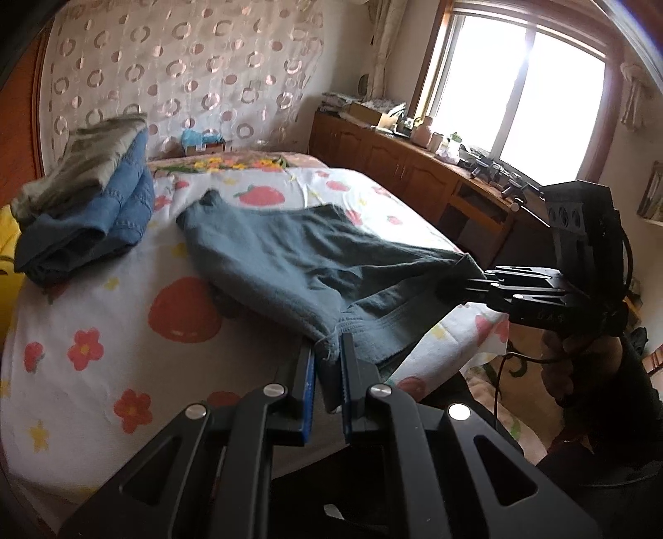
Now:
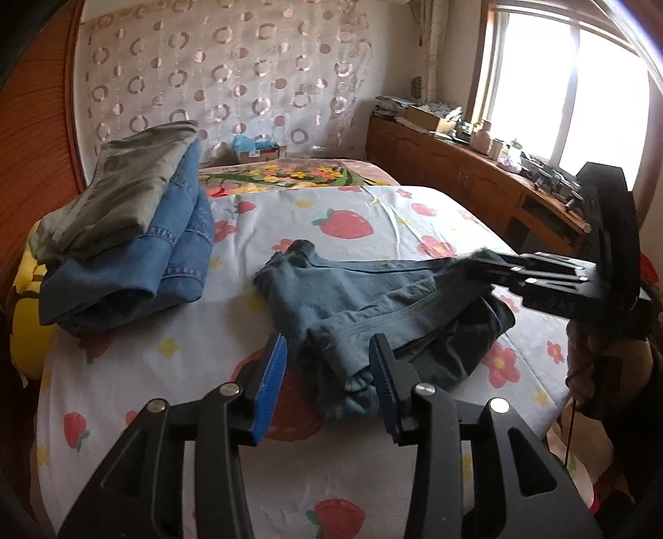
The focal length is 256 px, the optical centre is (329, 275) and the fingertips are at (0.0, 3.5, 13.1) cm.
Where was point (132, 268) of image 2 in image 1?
[91, 215]
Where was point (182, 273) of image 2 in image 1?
[126, 225]
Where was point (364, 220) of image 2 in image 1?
[279, 193]
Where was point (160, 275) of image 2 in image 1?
[111, 224]
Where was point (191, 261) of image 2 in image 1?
[133, 217]
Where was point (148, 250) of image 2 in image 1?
[103, 204]
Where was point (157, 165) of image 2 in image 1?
[115, 144]
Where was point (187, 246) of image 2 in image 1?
[131, 208]
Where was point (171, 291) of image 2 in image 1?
[117, 236]
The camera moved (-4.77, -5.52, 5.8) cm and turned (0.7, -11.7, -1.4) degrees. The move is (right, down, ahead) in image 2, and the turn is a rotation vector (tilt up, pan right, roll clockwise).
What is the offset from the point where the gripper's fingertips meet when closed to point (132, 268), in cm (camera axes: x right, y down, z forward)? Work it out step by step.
Match in image 1: (91, 215)
Lens distortion: too large to triangulate
Depth ≈ 14.2 cm
Right of the camera ≈ -14.1 cm
Down from the camera ≈ -0.5 cm
From the fingertips = (right, down, depth) − fingertips = (-14.1, -0.5, 14.2) − (0.0, 3.5, 13.1) = (-14.1, -4.0, 1.1) cm
Between the fingers? no
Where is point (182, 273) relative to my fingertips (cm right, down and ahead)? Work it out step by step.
Match in image 1: (126, 225)
Lens distortion: too large to triangulate
Depth ≈ 19.1 cm
Right of the camera ≈ -12.5 cm
Down from the camera ≈ -0.2 cm
From the fingertips = (right, down, depth) − fingertips = (-12.5, -0.2, 19.1) − (0.0, 3.5, 13.1) = (-12.5, -3.7, 6.0) cm
Between the fingers? no
